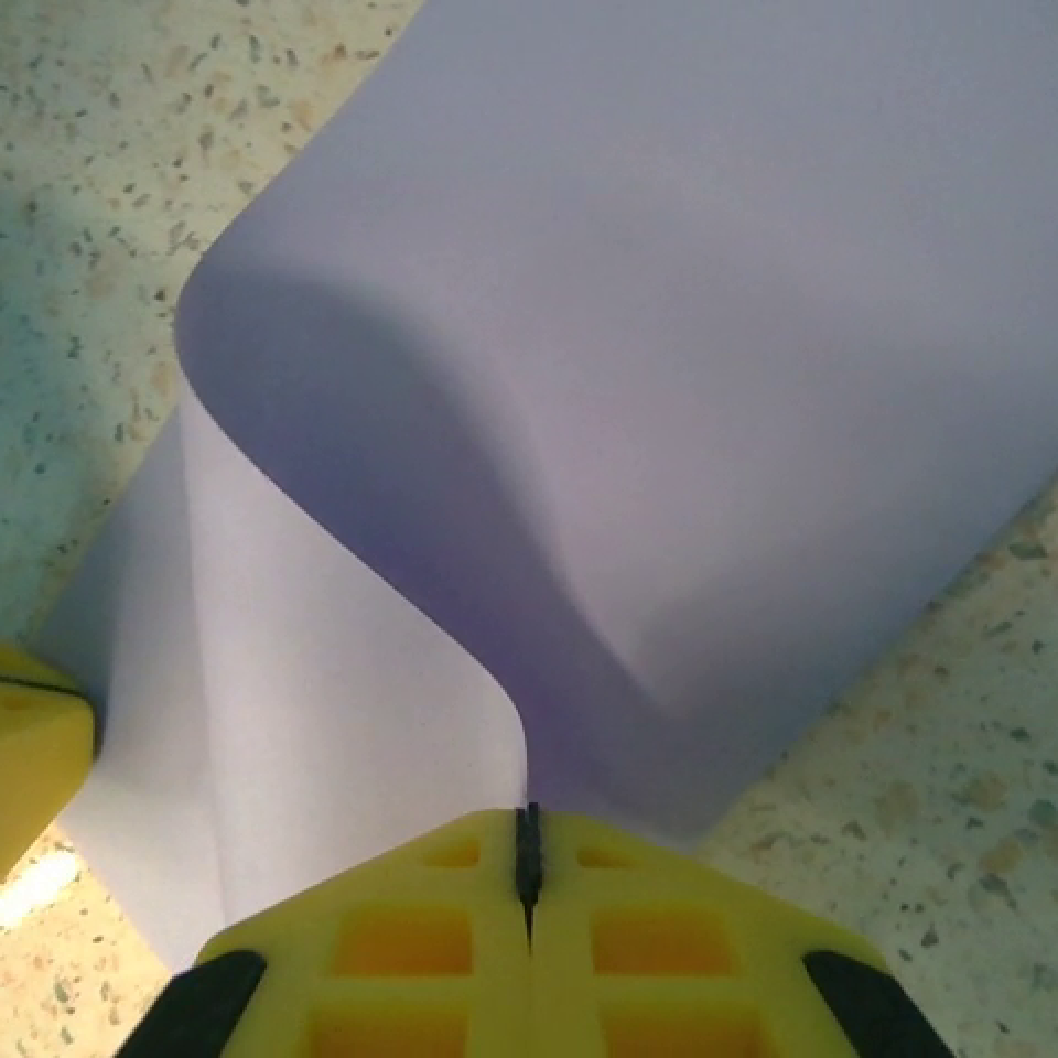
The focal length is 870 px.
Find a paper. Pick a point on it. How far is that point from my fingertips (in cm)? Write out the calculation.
Where the fingertips would meet: pixel (531, 858), depth ≈ 9.3 cm
Paper: pixel (655, 336), depth ≈ 10.3 cm
Forward = object depth − fingertip depth = 10.3 − 9.3 = 1.0 cm
Right of the fingertips ≈ 1.5 cm
Down from the fingertips ≈ -5.9 cm
Straight-line distance = √(forward² + right² + down²) = √(1.0² + 1.5² + (-5.9)²) = 6.2 cm
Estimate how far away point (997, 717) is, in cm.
9.1
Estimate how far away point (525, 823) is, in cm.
8.5
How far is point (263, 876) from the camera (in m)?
0.128
